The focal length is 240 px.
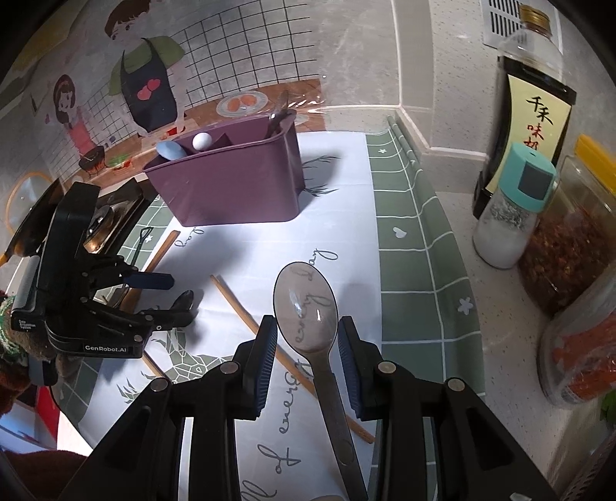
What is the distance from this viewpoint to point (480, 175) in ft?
0.753

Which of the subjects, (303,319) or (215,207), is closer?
(303,319)

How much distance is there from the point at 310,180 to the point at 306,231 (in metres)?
0.103

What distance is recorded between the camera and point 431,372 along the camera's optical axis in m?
0.143

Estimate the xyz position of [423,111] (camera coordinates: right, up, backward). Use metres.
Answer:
(0.153, 0.197, -0.237)

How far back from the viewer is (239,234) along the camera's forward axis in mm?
274

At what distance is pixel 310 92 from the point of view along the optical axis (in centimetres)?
36.6

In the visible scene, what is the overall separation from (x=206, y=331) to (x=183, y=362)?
0.039 m

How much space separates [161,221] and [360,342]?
36.5cm

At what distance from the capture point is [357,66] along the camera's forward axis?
311 mm

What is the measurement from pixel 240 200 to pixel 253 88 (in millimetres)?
300

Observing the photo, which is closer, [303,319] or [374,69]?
[303,319]

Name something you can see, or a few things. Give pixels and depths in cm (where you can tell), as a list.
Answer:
- wooden chopstick (246,320): 19.9 cm
- translucent grey spoon (308,308): 13.3 cm
- purple utensil caddy (235,181): 23.1 cm
- soy sauce bottle (528,108)
- stove (104,224): 33.3 cm

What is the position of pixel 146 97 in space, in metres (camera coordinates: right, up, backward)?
(-0.387, 0.397, -0.366)

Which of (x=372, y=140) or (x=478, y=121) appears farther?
(x=372, y=140)

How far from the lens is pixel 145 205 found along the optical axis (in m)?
0.376

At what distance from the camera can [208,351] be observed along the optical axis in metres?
0.186

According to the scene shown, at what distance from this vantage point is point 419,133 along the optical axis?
0.268 m
